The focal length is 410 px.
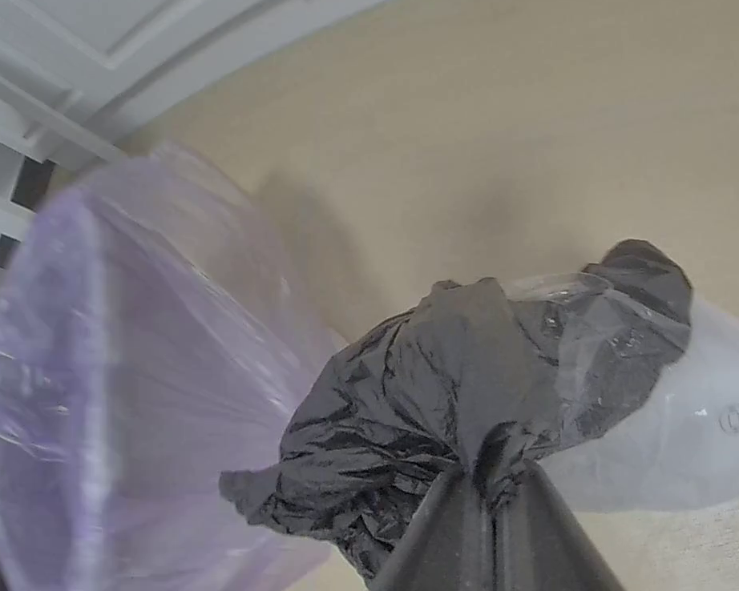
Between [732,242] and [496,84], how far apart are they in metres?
0.261

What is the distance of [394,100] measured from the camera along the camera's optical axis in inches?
16.69

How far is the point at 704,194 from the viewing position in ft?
0.786

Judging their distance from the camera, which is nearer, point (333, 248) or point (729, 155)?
point (729, 155)

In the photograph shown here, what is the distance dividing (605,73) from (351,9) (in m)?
0.361

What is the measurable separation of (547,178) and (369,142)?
0.653 ft

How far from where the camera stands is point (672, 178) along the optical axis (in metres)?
0.255

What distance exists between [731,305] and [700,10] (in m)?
0.292

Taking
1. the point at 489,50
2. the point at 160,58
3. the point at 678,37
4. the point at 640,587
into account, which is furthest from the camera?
the point at 160,58

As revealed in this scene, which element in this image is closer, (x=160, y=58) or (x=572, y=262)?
(x=572, y=262)

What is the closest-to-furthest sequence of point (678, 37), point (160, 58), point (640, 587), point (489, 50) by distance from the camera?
point (640, 587) < point (678, 37) < point (489, 50) < point (160, 58)

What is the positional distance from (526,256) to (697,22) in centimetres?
28.8

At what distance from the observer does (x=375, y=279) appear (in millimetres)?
389

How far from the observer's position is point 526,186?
32.3cm

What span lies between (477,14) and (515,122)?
0.550 feet

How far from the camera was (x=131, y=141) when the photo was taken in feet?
2.540

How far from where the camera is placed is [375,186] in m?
0.412

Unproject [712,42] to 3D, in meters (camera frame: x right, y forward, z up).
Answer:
(0.296, 0.245, 0.228)

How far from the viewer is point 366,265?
0.398 m

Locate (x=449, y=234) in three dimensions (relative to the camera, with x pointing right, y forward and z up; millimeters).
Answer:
(68, 356, 53)

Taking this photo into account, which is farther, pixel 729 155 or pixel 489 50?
pixel 489 50

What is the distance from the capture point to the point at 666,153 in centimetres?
26.0

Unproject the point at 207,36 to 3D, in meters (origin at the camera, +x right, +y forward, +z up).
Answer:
(-0.257, 0.543, 0.362)
